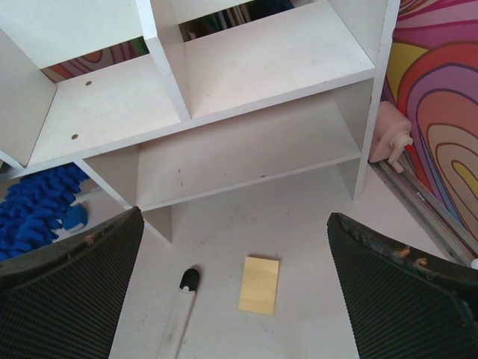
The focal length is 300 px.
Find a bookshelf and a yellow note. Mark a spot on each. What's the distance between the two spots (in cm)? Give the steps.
Bookshelf: at (271, 97), depth ≈ 28.5 cm
Yellow note: at (261, 272), depth ≈ 43.8 cm
Offset across the image ≈ 21.5 cm
Depth offset = 43.8 − 28.5 = 15.3 cm
Straight-line distance = √(offset across the image² + depth offset²) = √(21.5² + 15.3²) = 26.4 cm
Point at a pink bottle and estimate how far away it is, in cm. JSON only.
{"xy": [390, 138], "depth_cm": 46.2}
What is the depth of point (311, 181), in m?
0.510
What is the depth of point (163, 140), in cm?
46.8
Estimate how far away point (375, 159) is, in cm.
50.5
